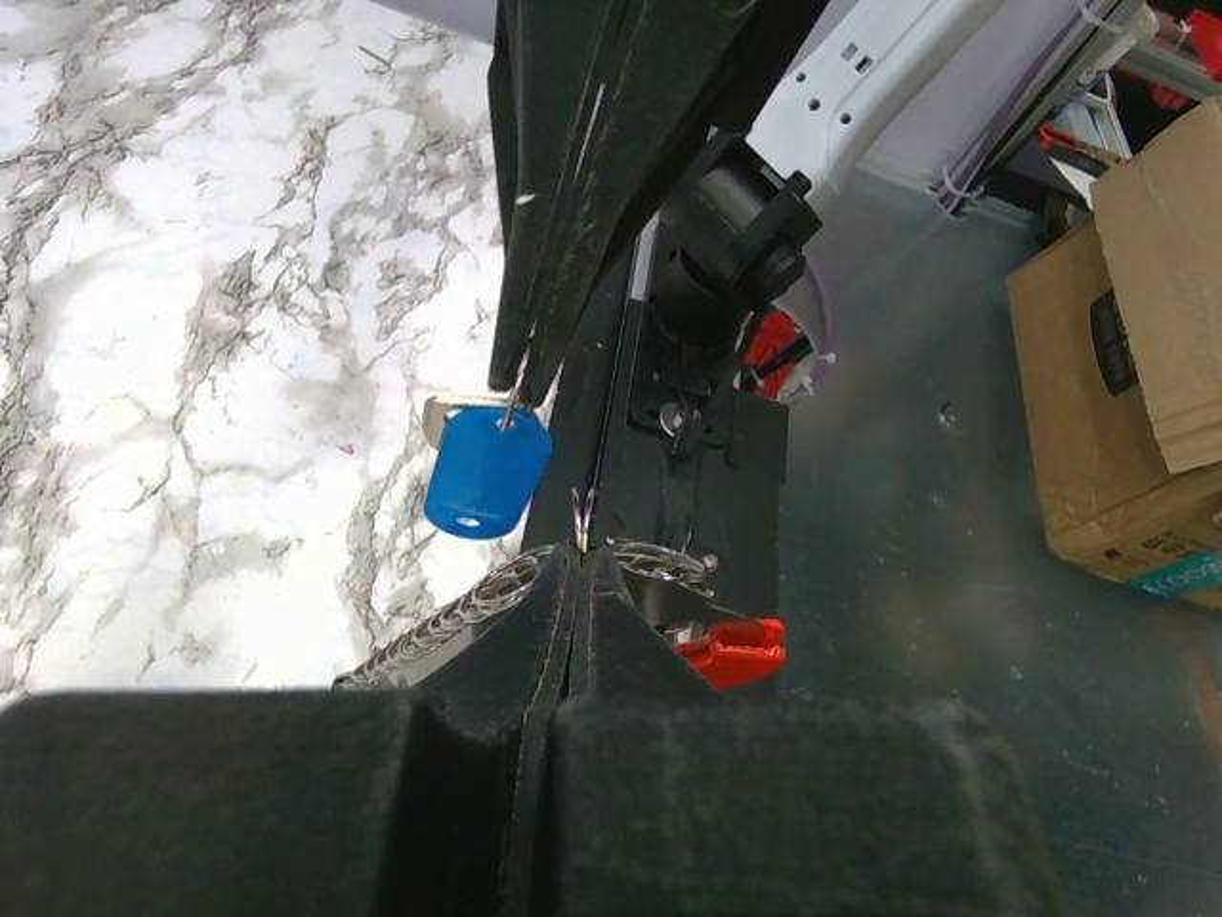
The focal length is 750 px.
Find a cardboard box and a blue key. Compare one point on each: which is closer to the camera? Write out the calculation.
Cardboard box: pixel (1117, 306), depth ≈ 50.1 cm
Blue key: pixel (489, 469), depth ≈ 15.3 cm
Depths: 15.3 < 50.1
Answer: blue key
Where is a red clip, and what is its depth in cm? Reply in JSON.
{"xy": [736, 654], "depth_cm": 21.4}
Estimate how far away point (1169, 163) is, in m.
0.516
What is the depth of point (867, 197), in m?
0.688
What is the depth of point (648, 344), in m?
0.518
